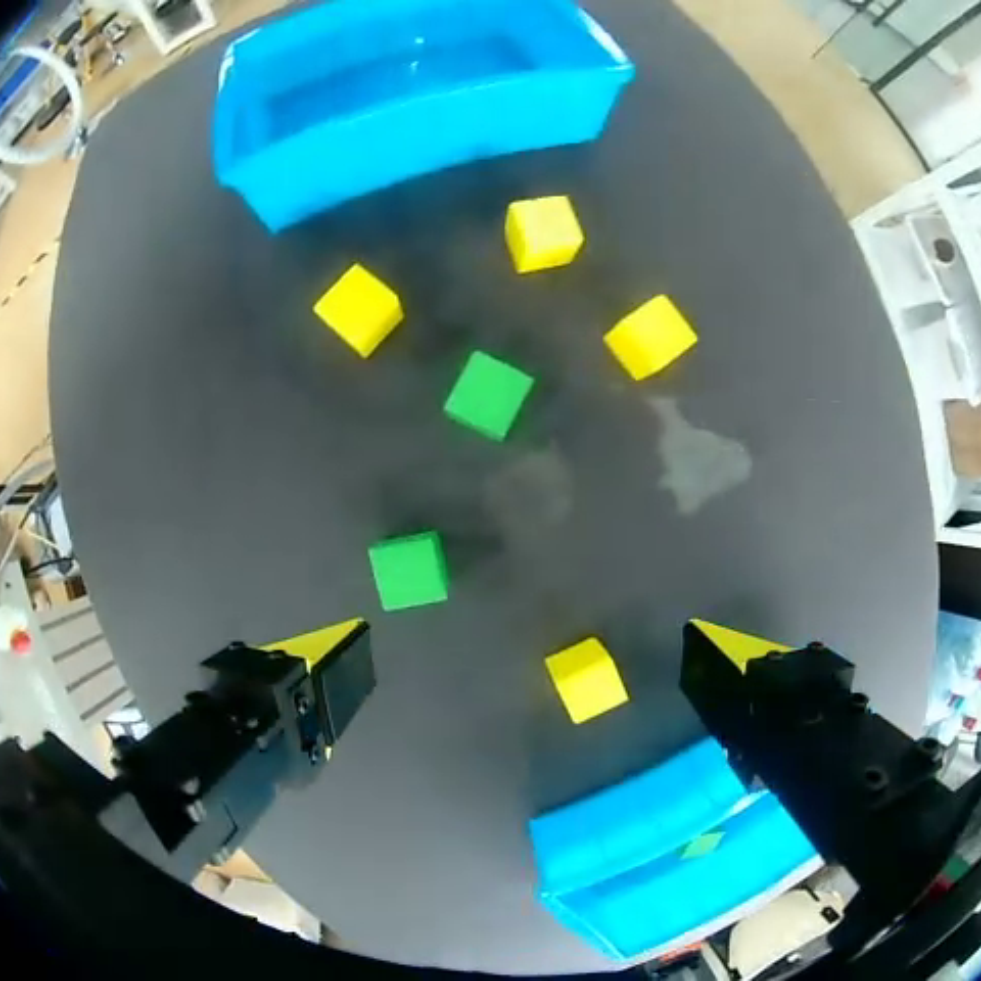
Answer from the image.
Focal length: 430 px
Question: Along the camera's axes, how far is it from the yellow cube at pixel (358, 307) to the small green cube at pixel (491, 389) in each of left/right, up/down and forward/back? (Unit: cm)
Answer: 6.2 cm to the right, 4.0 cm down, 1.0 cm forward.

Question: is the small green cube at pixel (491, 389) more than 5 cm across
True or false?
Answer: False.

